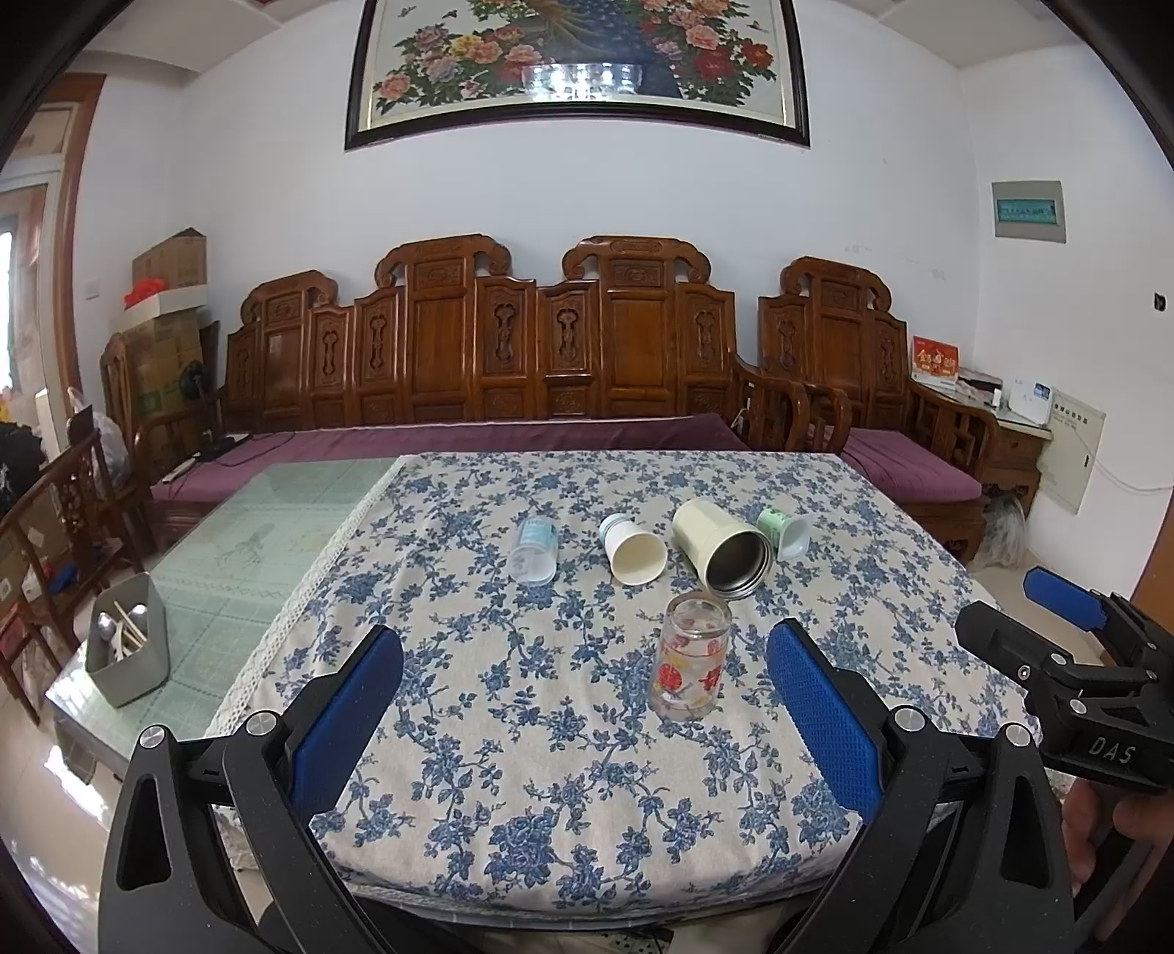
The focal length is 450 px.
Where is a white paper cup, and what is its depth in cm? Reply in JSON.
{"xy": [633, 549], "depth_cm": 52.8}
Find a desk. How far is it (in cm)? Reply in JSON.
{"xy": [456, 830], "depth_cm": 25.8}
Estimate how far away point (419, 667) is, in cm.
41.0
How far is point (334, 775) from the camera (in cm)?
6.9
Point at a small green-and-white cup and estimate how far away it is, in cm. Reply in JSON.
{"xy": [787, 530], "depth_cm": 57.2}
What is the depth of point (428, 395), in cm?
152.1
